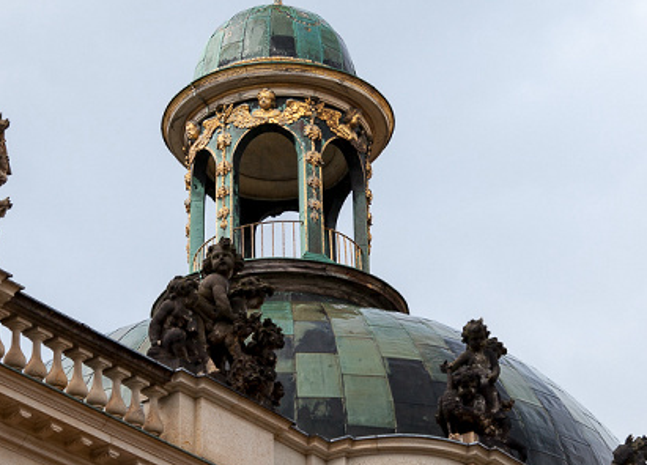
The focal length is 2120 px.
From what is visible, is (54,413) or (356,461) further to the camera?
(356,461)

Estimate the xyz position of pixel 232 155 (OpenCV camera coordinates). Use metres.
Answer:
(-1.72, -1.46, 40.04)

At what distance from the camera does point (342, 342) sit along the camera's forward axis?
33.2 m

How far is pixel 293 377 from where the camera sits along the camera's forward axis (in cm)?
3209

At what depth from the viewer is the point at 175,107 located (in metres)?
41.1

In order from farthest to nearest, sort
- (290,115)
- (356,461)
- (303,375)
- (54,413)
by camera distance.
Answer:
(290,115) > (303,375) > (356,461) > (54,413)

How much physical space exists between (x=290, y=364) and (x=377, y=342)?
5.74 ft

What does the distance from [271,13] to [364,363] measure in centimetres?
1118

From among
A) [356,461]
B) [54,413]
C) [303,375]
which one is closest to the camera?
[54,413]

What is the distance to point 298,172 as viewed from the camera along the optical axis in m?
40.8

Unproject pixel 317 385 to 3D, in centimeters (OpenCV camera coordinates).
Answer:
(-9, 231, 3203)

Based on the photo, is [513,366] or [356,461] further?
[513,366]

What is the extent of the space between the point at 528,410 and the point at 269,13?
11.3m

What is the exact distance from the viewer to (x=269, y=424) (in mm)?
25967

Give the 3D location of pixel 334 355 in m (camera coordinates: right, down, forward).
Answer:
(0.17, 1.90, 32.75)

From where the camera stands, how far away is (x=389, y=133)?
42.0 meters

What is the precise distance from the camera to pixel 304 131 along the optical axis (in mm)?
40017

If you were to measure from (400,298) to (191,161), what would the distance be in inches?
212

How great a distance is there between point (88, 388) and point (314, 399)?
8.17 meters

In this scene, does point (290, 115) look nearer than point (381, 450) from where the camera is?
No

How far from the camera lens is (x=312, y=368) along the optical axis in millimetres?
32358

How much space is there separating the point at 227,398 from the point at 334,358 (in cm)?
754

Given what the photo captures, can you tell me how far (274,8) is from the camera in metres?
42.0
